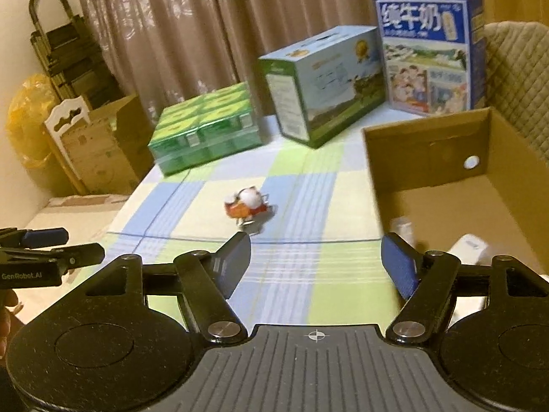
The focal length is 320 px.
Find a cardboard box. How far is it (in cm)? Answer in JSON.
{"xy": [325, 81], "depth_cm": 65.1}
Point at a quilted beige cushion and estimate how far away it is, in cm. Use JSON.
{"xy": [538, 65], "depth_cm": 62.2}
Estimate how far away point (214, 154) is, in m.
0.730
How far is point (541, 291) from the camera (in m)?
0.062
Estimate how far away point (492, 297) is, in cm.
6.3
